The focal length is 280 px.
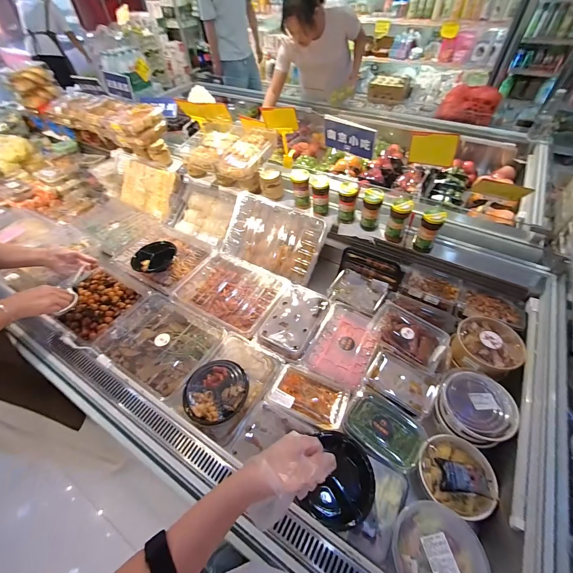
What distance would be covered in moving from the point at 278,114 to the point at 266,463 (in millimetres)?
1154

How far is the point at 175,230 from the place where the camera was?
127.0 centimetres

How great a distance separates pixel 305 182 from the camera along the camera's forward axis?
40.59 inches

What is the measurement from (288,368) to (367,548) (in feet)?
1.376

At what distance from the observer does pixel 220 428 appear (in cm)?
73.5

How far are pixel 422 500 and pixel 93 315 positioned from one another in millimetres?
1112

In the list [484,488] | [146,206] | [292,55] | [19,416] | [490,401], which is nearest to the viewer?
[484,488]

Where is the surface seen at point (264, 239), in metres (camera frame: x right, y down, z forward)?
(-0.088, -0.184, 1.115)

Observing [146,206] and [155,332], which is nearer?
[155,332]

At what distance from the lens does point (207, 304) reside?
1029mm

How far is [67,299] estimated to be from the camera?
76.3cm

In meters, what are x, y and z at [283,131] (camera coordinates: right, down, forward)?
(-0.014, -0.621, 1.142)

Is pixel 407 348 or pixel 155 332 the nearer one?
pixel 407 348

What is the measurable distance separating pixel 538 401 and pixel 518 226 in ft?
2.360

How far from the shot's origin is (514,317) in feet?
2.748

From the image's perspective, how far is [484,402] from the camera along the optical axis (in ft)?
2.232

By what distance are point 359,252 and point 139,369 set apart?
0.836 meters

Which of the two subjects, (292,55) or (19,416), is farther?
(292,55)

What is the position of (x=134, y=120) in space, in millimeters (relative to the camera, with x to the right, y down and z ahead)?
(-667, -728, 1246)

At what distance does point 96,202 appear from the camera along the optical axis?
5.010 feet

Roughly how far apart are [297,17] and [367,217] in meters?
1.190

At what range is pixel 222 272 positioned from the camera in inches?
43.52

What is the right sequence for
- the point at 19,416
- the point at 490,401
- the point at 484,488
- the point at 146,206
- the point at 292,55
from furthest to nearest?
1. the point at 292,55
2. the point at 146,206
3. the point at 19,416
4. the point at 490,401
5. the point at 484,488
